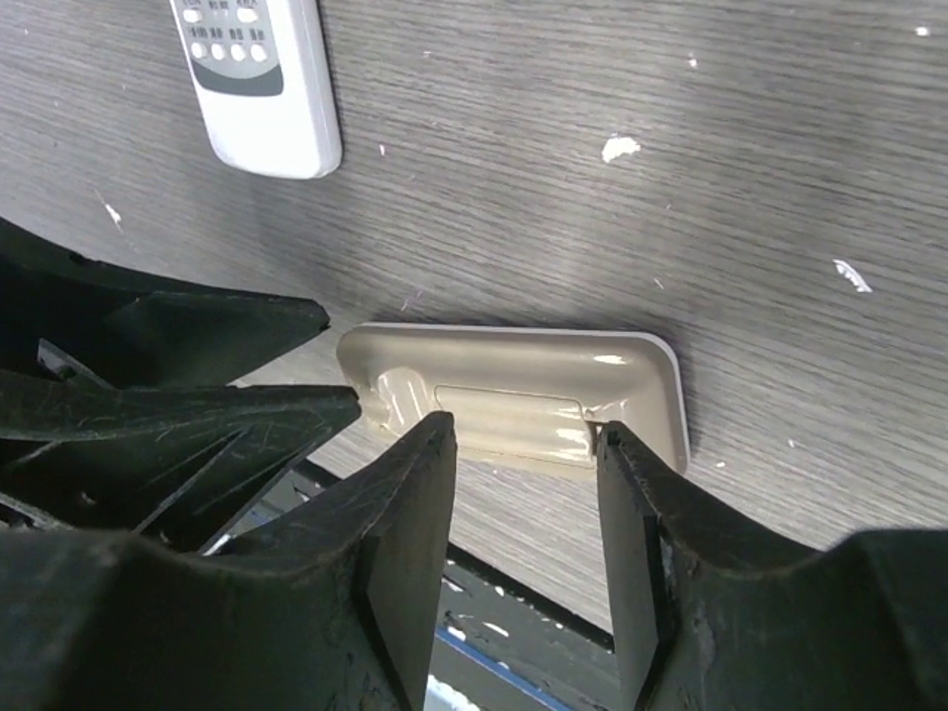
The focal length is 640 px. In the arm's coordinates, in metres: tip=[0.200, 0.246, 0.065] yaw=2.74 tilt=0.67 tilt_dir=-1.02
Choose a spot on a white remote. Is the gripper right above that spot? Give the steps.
White remote: pixel (252, 40)
Where the gripper would land: (602, 359)
Gap right in the picture ≈ -0.118 m
Gap up in the picture ≈ 0.077 m
Picture right, in the arm's axes = (cos(yaw), sin(yaw)) = (cos(2.74), sin(2.74)) = (-0.920, 0.391)
Picture up, in the arm's axes = (-sin(yaw), cos(yaw)) = (-0.391, -0.920)
Move = gap right × picture right + gap up × picture up = -0.118 × (-0.920, 0.391) + 0.077 × (-0.391, -0.920) = (0.078, -0.117) m
New position = tip + move = (0.200, 0.246) + (0.078, -0.117) = (0.278, 0.129) m
Length of the move = √(0.078² + (-0.117)²) = 0.141 m
Lined up (within 0.02 m)? 0.141 ≥ 0.02, so no
